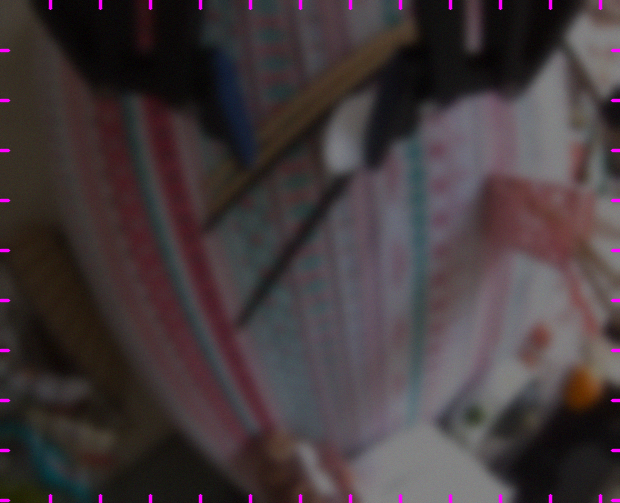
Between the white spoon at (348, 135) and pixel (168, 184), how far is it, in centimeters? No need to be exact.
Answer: 11
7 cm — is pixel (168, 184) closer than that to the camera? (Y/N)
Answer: N
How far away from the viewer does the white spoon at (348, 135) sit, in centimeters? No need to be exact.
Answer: 16
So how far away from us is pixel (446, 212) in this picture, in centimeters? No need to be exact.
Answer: 22
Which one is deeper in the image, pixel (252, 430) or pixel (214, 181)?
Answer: pixel (252, 430)
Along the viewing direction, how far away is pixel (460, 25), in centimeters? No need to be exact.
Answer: 4
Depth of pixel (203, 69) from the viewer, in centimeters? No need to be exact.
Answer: 6
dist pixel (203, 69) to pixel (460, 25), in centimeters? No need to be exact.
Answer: 6
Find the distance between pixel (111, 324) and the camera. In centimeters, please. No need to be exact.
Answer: 15
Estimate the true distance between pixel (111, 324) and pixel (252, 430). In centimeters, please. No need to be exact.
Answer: 16
